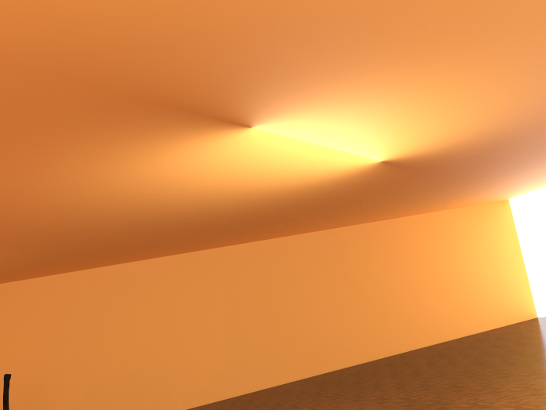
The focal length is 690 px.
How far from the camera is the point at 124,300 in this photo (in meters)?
7.70

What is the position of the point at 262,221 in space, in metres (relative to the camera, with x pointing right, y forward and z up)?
(-0.10, 6.74, -0.16)

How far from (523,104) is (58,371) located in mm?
5465

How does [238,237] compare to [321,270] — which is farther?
[321,270]

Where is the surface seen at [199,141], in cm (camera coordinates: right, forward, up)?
(-36, 346, 31)

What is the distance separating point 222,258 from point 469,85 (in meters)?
5.16

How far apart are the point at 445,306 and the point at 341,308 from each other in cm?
151

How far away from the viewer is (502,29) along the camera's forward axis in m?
2.71

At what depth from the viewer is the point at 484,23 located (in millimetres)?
2609

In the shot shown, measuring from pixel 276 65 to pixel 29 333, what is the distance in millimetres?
5639

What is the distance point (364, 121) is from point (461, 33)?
3.62 feet

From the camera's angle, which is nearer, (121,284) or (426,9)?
(426,9)

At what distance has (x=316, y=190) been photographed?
5.59m

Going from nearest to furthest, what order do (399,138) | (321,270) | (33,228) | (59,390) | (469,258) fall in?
(399,138), (33,228), (59,390), (321,270), (469,258)

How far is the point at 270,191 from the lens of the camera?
5.23 metres

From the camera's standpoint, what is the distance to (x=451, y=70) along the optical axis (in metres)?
3.11

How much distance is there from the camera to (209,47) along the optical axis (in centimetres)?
234

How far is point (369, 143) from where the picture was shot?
4258 millimetres

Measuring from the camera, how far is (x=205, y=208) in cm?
536

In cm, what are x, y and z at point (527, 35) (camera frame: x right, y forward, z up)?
(106, 285, 70)

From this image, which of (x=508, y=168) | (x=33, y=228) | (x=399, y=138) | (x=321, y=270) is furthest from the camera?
(x=321, y=270)

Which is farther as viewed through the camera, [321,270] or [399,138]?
[321,270]

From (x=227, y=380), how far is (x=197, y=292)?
3.49 ft
